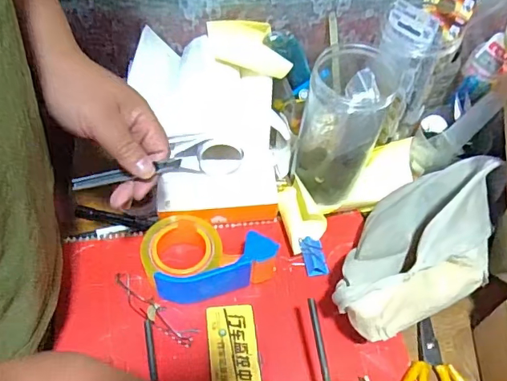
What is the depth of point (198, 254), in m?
0.556
